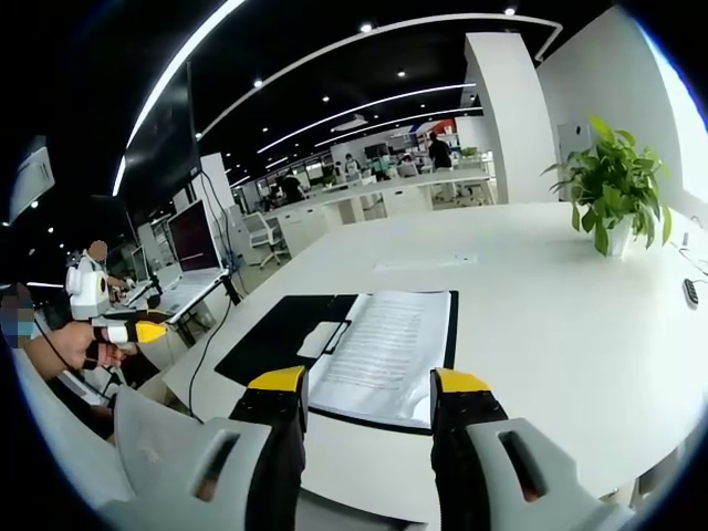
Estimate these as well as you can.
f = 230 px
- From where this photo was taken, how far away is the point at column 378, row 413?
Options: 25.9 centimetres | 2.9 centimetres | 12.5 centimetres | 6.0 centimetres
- 25.9 centimetres
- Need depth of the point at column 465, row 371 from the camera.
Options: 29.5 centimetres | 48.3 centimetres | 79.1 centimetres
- 29.5 centimetres
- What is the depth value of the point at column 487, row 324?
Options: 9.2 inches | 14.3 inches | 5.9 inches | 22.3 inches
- 14.3 inches
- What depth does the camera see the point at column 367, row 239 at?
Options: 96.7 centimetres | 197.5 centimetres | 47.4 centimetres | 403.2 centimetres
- 96.7 centimetres
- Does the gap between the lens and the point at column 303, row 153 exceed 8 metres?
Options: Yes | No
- No
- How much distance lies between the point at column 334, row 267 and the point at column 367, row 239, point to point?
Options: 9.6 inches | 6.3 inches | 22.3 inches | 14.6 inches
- 9.6 inches
